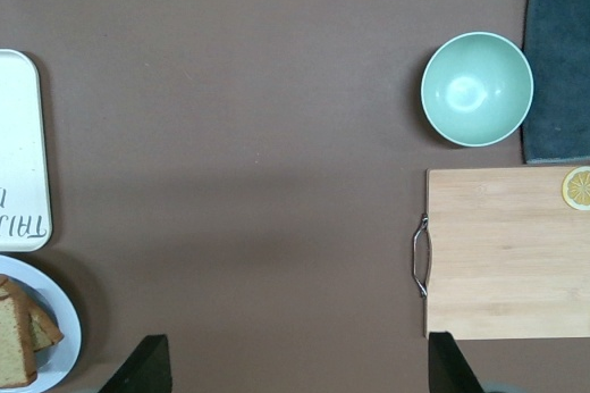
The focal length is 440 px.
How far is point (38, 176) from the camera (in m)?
0.581
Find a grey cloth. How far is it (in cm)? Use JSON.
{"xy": [572, 39], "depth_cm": 55.6}
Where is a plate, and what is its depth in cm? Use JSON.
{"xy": [56, 360], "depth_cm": 58.9}
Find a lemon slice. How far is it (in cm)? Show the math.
Location: (584, 189)
Edges: (584, 166), (584, 209)
Span in the image = 209 - 166 = 43 px
Actual span: about 5.7 cm
Distance from the camera = focal length * actual span / span in the image = 440 * 5.7 / 43 = 58.3 cm
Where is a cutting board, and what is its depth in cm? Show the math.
Location: (516, 268)
Edges: (550, 166), (550, 336)
Span in the image = 336 - 166 = 170 px
Actual span: about 23.6 cm
Distance from the camera = focal length * actual span / span in the image = 440 * 23.6 / 170 = 61.1 cm
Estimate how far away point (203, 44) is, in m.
0.560
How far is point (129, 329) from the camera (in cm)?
61.4
